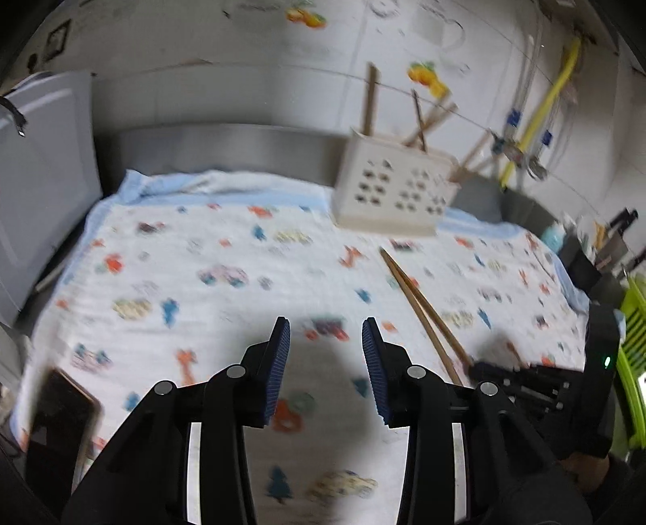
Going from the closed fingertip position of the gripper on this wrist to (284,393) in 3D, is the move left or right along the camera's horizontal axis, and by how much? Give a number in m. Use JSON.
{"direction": "left", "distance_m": 0.033}

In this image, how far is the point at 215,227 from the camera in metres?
0.307

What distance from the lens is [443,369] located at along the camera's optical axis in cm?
21.7

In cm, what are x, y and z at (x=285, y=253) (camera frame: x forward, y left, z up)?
(29.9, 4.8, 1.0)

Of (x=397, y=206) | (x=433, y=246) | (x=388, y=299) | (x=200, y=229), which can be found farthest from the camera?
(x=433, y=246)

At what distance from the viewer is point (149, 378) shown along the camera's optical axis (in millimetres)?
149

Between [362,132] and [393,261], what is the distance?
174 millimetres

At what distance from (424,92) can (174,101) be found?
44.4cm

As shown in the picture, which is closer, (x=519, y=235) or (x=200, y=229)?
(x=200, y=229)

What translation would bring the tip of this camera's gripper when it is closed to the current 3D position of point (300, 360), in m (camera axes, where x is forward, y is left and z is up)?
(0.070, 0.021, -0.050)

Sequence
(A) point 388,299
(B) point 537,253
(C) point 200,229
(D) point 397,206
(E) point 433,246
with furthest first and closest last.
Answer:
(B) point 537,253 > (E) point 433,246 > (D) point 397,206 > (C) point 200,229 > (A) point 388,299

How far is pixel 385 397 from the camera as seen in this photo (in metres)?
0.072

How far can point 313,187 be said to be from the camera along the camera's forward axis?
0.418 m

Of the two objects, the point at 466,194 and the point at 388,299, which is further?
the point at 466,194

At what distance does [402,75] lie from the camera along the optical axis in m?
0.332

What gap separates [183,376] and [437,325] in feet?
0.862

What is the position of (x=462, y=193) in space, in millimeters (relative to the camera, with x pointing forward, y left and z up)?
(496, -315, 158)

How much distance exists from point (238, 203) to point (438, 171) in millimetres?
304

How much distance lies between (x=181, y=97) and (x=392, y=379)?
0.465 meters

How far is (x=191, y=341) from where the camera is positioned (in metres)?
0.187

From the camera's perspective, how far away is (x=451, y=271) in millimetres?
347

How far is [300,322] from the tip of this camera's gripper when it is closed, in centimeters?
10.5

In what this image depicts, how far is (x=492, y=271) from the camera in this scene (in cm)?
37.6

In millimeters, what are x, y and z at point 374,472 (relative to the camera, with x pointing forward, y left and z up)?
(134, -37, -159)

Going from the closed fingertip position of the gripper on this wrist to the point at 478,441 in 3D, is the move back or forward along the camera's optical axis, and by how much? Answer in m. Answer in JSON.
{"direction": "back", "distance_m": 0.084}

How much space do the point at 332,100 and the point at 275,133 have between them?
0.114m

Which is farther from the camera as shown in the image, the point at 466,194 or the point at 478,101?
the point at 466,194
